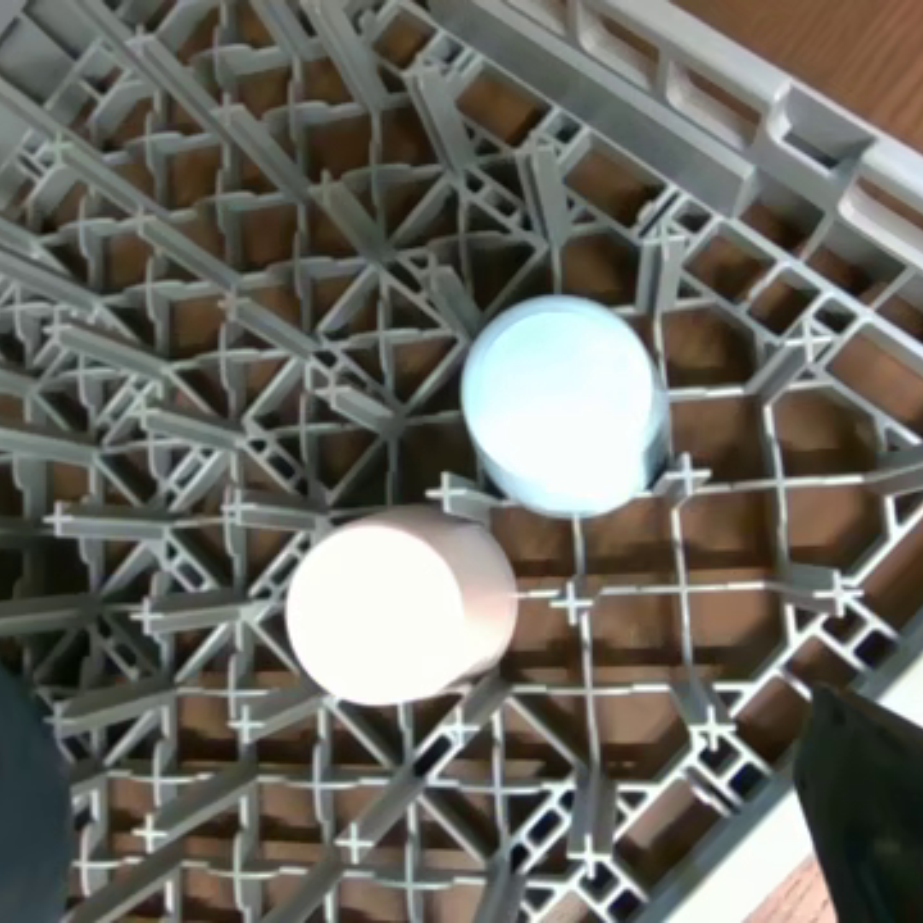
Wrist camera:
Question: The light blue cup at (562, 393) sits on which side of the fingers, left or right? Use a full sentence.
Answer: Relative to the gripper, the light blue cup at (562, 393) is on the right.

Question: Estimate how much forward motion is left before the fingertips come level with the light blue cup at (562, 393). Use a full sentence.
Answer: Measured along the approach axis, the fingertips are short of the light blue cup at (562, 393) by 16.4 cm.

